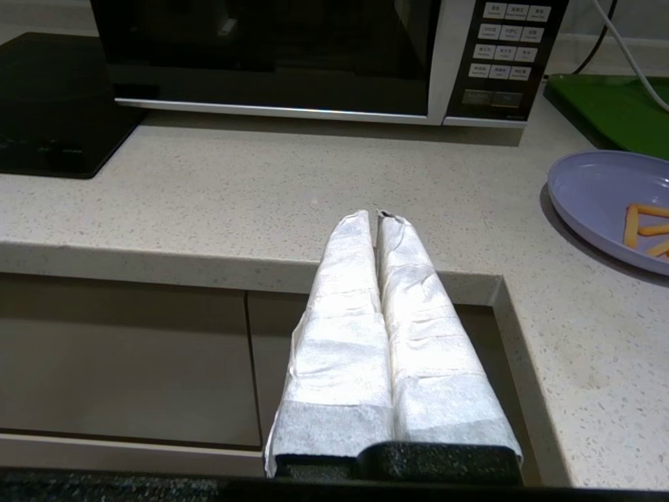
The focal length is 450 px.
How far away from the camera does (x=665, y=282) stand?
0.367 metres

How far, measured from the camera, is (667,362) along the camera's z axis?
1.012 feet

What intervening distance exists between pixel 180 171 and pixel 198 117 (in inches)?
4.45

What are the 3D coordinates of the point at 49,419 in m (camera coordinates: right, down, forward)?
(-0.380, 0.224, 0.583)

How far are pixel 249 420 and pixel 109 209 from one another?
306 mm

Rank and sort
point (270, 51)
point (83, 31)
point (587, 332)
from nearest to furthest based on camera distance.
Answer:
point (587, 332) → point (270, 51) → point (83, 31)

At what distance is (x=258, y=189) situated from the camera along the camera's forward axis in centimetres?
44.0

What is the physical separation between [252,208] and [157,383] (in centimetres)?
24.8

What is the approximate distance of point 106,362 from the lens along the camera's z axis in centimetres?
48.3

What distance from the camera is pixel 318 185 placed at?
0.446 metres

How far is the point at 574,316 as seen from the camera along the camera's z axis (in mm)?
335

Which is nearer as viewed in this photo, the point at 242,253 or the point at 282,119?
the point at 242,253

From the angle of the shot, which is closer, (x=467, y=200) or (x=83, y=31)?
(x=467, y=200)

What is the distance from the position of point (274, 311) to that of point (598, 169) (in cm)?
37.0

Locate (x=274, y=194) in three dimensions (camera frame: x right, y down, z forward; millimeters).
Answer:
(-59, -55, 434)

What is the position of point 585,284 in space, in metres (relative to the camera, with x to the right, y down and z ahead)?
(0.202, 0.027, 0.359)

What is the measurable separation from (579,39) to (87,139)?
0.852 metres

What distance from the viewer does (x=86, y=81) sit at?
1.952 ft

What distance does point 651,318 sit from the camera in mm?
338

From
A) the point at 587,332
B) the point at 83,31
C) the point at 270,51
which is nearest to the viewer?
the point at 587,332

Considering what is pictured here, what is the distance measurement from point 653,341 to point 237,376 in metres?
0.385

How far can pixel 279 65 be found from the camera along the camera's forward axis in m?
0.481

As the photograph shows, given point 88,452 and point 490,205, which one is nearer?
point 490,205
